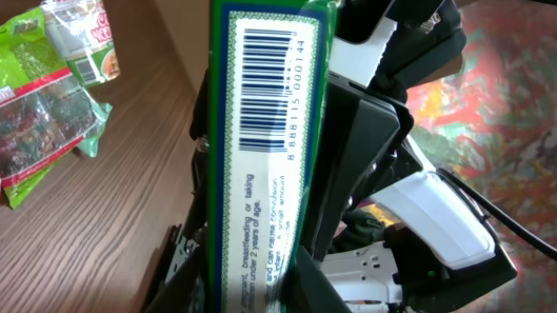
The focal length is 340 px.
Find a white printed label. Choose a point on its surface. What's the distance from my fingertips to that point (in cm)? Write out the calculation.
Where the fingertips would meet: at (247, 262), depth ≈ 9.5 cm
White printed label: at (275, 49), depth ≈ 6.4 cm
Forward = object depth - fingertip depth = 6.4 - 9.5 = -3.1 cm
Right of the fingertips ≈ 0.6 cm
Down from the fingertips ≈ -5.1 cm
Total distance = √(forward² + right² + down²) = √((-3.1)² + 0.6² + (-5.1)²) = 6.0 cm
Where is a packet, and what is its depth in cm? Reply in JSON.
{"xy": [76, 17], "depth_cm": 40.3}
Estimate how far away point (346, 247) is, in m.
0.46
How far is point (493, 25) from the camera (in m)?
2.39
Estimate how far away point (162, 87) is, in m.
0.73
